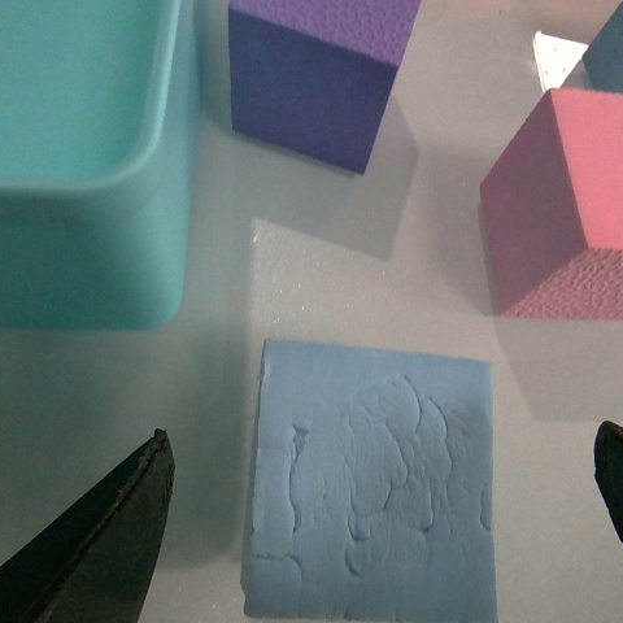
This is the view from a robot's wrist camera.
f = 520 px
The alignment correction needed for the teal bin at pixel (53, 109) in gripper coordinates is 12 cm to the left and 4 cm up.
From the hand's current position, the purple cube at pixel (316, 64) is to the left.
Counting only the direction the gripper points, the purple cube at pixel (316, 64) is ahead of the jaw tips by 12 cm.
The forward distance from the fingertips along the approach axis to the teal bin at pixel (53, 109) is 15 cm.
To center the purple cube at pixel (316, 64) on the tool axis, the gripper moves 1 cm to the left and 6 cm up.
